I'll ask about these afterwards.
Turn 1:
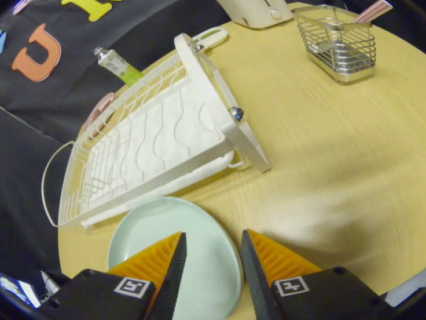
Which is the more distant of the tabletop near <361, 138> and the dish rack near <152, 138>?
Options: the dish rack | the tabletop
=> the dish rack
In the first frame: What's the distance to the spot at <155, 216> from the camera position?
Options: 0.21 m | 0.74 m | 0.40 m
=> 0.21 m
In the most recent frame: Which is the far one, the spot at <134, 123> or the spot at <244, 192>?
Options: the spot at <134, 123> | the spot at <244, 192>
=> the spot at <134, 123>
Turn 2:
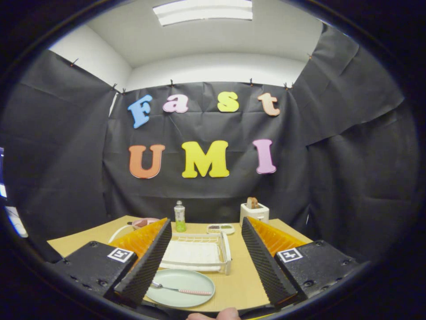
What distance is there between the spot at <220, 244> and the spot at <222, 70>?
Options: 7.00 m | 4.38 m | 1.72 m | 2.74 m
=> 1.72 m
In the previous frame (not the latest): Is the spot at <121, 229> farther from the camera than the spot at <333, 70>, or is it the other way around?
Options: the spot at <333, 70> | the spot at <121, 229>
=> the spot at <121, 229>
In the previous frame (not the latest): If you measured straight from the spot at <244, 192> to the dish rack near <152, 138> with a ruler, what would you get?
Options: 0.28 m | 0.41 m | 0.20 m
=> 0.20 m
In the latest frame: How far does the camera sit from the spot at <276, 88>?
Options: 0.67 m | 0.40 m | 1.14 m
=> 1.14 m
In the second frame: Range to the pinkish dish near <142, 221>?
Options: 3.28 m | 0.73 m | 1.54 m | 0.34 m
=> 0.73 m
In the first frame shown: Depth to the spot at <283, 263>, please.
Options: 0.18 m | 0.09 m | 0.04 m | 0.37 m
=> 0.09 m
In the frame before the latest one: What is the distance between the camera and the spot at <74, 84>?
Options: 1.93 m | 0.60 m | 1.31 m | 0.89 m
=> 0.60 m
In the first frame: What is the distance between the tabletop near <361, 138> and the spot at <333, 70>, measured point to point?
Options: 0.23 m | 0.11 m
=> 0.11 m
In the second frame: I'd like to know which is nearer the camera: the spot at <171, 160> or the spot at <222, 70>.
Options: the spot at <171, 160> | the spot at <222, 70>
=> the spot at <171, 160>
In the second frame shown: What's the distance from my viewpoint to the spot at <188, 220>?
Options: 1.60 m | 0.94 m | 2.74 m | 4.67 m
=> 0.94 m
